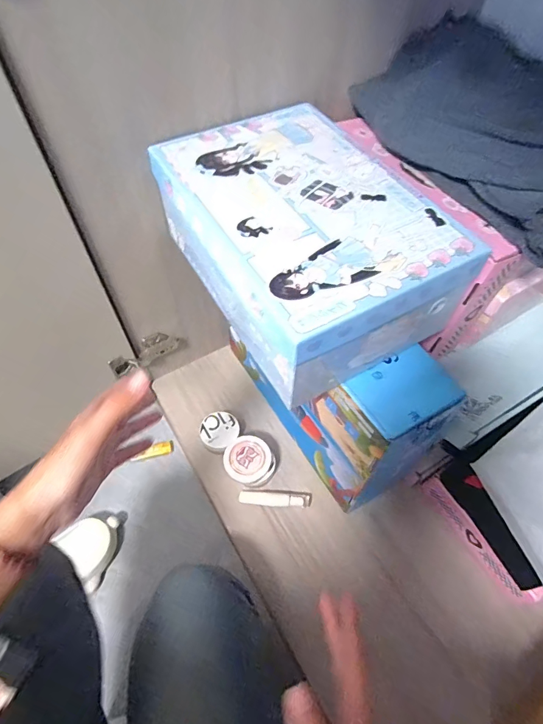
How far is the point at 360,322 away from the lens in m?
0.333

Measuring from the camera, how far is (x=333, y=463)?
56.2cm

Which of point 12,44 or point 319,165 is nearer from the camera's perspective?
point 12,44

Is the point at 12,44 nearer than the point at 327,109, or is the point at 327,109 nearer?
the point at 12,44

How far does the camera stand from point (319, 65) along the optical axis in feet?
1.580

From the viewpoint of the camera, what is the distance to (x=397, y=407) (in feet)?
1.345

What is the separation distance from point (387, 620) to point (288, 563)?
145 mm

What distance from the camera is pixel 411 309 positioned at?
0.364m

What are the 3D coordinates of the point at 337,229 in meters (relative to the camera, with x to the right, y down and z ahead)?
(0.059, -0.118, 0.370)

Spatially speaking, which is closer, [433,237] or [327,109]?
[433,237]

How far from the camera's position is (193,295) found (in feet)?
2.140

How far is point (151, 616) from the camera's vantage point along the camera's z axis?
1.490 feet

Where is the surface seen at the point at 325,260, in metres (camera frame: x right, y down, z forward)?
(0.045, -0.085, 0.350)

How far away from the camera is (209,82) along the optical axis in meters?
0.425

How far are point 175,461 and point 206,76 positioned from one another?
0.602 m

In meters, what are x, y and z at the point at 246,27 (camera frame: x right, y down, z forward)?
(-0.024, -0.329, 0.408)

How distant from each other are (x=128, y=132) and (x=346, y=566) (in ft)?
1.959

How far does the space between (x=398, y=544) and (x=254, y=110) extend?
0.588 m

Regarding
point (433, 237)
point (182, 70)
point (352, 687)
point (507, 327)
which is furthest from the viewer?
point (507, 327)

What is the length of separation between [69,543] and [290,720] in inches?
20.32

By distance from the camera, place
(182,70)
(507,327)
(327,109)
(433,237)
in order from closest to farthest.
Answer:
(433,237)
(182,70)
(327,109)
(507,327)

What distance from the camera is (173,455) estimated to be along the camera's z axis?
78.0 cm

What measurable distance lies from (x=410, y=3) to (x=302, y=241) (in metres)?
0.356
